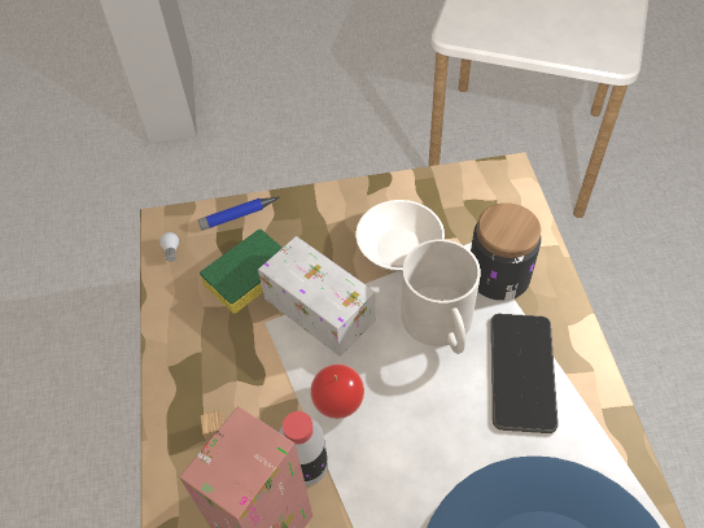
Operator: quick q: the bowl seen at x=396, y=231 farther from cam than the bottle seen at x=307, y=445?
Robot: yes
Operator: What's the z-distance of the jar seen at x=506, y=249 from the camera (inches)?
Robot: The camera sees the jar seen at x=506, y=249 at a depth of 34.5 inches.
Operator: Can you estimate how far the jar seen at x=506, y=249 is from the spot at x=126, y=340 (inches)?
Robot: The vector from the spot at x=126, y=340 to the jar seen at x=506, y=249 has a length of 43.4 inches.
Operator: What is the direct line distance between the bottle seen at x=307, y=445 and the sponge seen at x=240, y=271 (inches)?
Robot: The actual distance between the bottle seen at x=307, y=445 and the sponge seen at x=240, y=271 is close to 11.3 inches.
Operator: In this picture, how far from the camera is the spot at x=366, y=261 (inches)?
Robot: Along the camera's viewing axis, the spot at x=366, y=261 is 39.7 inches out.
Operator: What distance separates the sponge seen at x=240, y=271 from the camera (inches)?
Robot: The distance from the camera to the sponge seen at x=240, y=271 is 38.2 inches.
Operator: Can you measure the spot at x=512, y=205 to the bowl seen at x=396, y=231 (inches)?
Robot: The segment joining the spot at x=512, y=205 and the bowl seen at x=396, y=231 has a length of 7.1 inches.
